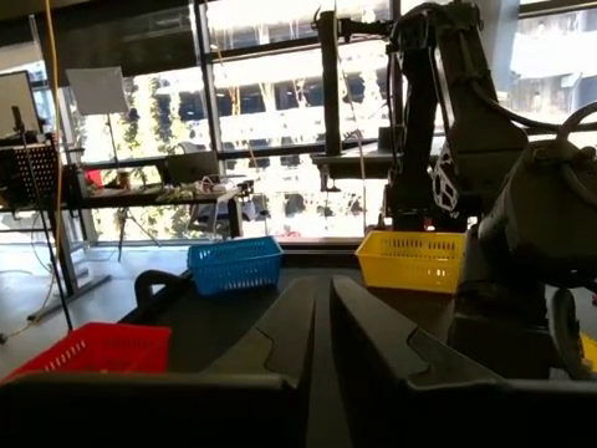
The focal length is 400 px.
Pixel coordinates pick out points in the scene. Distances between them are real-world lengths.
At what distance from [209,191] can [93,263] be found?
1.842 meters

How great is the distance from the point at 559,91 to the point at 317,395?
3.189 m

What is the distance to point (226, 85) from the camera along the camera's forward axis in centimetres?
319.4

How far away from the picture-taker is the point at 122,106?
324.5 centimetres

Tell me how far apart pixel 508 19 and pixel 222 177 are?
5.822 feet

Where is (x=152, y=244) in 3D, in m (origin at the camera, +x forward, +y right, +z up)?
(3.591, -1.336, -0.188)

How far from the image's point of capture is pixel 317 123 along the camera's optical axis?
3140 millimetres

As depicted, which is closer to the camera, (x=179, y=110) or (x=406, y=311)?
(x=406, y=311)

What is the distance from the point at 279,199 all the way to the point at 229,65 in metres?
1.135

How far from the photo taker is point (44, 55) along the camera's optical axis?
10.724 ft

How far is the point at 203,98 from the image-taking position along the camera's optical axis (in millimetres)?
3247

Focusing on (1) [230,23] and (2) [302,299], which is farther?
(1) [230,23]

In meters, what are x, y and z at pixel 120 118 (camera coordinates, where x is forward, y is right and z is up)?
(3.378, -1.543, 0.907)

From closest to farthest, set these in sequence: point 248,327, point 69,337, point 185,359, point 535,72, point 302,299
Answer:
point 302,299, point 69,337, point 185,359, point 248,327, point 535,72

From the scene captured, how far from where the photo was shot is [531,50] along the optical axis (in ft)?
9.187

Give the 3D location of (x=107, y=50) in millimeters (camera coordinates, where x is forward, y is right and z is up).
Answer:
(3248, -1592, 1447)

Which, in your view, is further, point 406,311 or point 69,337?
point 406,311

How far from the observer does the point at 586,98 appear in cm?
282.2

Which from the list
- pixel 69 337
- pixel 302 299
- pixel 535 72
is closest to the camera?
pixel 302 299

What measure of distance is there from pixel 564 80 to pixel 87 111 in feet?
11.768

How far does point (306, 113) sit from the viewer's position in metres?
3.143

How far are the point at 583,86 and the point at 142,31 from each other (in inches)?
127.98

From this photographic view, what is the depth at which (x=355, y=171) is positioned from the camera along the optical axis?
113.3 centimetres
